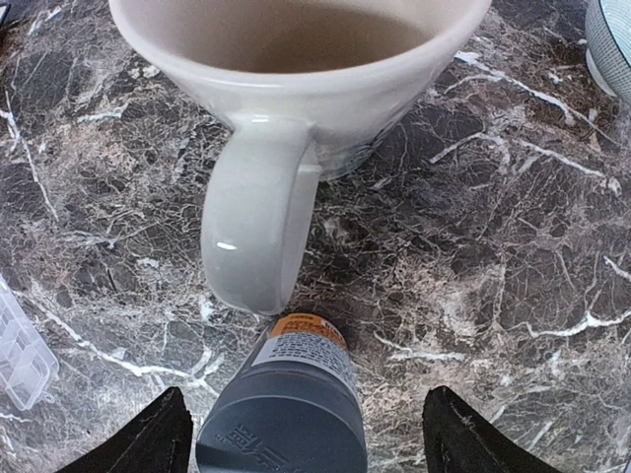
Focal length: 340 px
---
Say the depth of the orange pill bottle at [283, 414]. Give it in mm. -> 82 millimeters
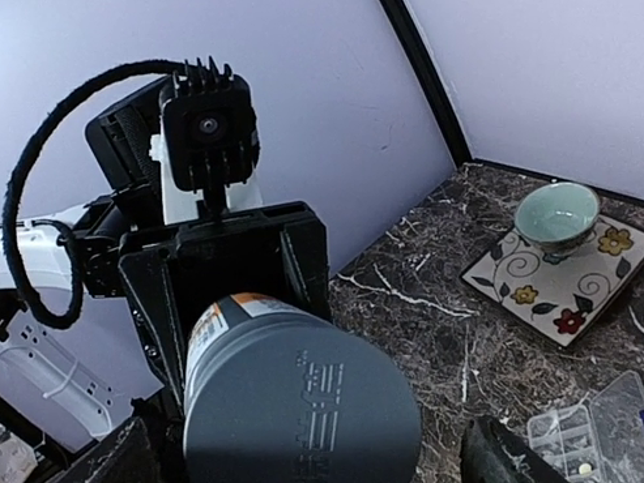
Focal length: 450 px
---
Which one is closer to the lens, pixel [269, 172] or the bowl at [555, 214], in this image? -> The bowl at [555, 214]
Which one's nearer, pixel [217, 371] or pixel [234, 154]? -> Pixel [217, 371]
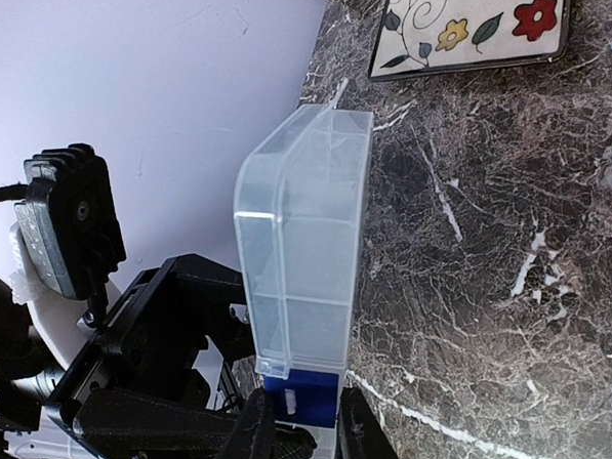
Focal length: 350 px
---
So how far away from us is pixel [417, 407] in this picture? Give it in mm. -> 211 millimeters
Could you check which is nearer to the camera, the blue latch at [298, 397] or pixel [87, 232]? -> The blue latch at [298, 397]
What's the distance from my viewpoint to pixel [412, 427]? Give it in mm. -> 209 millimeters
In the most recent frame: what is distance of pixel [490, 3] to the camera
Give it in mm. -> 196 millimeters
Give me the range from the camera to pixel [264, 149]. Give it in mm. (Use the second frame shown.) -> 726 millimeters
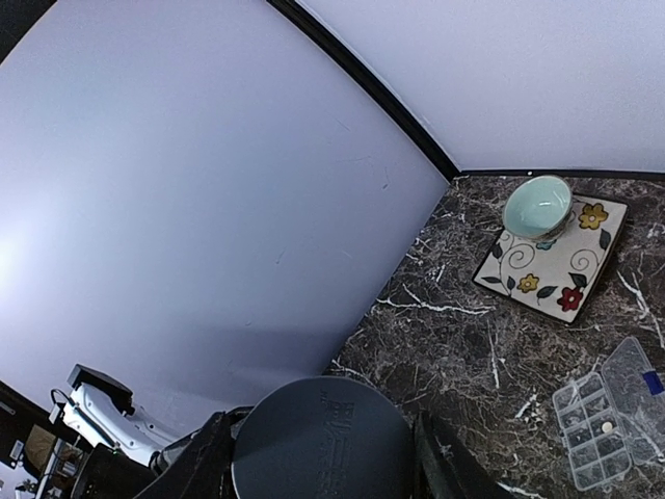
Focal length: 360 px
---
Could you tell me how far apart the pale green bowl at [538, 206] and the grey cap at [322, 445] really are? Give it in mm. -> 544 millimeters
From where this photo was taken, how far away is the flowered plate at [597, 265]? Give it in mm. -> 380 millimeters
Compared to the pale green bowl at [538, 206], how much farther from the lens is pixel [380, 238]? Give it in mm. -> 313 millimeters
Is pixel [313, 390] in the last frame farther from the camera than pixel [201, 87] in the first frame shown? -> Yes
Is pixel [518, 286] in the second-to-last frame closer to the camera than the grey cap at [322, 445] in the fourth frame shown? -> No
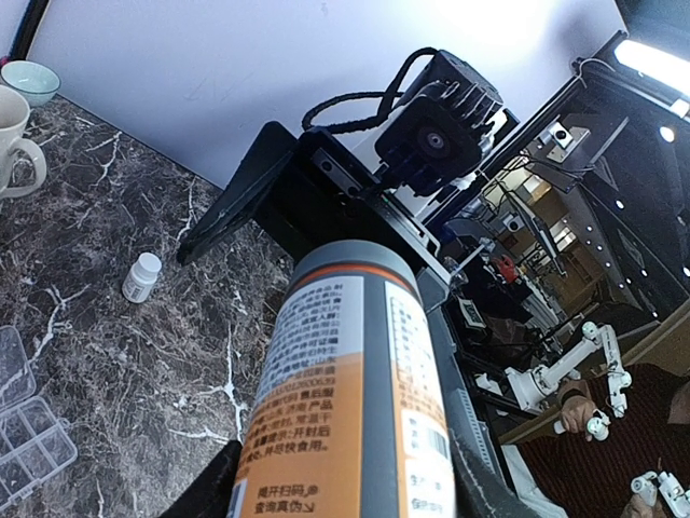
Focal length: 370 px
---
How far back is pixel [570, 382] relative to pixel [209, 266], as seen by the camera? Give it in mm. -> 377 millimeters
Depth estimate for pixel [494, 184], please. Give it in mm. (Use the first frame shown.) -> 185 millimeters
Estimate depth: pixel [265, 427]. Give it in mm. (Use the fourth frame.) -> 84 millimeters
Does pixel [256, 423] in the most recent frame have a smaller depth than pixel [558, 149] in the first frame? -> Yes
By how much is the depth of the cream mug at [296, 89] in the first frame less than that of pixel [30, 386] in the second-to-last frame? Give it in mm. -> 481 millimeters
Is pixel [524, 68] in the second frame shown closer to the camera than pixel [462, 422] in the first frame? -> No
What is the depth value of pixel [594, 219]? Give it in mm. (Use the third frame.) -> 133 millimeters
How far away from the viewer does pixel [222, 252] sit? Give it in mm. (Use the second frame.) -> 205 millimeters
